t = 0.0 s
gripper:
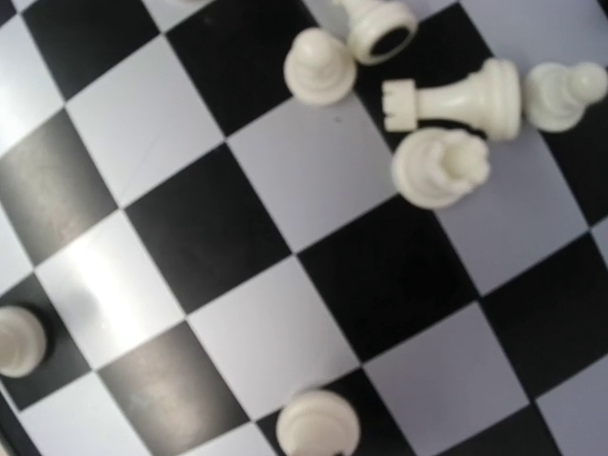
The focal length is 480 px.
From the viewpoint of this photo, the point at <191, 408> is 120 millimeters away.
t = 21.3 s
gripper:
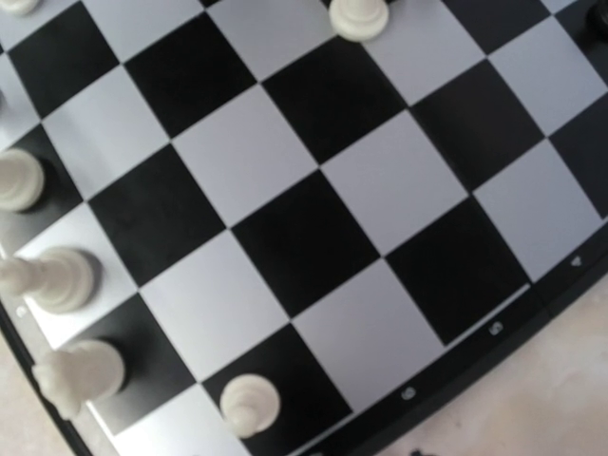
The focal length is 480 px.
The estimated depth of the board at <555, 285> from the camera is 135 millimeters.
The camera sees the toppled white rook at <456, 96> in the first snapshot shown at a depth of 97 millimeters.
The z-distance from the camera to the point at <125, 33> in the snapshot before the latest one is 113 millimeters.
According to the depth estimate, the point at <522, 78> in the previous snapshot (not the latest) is 105 millimeters from the camera.
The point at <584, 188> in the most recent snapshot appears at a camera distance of 138 millimeters.
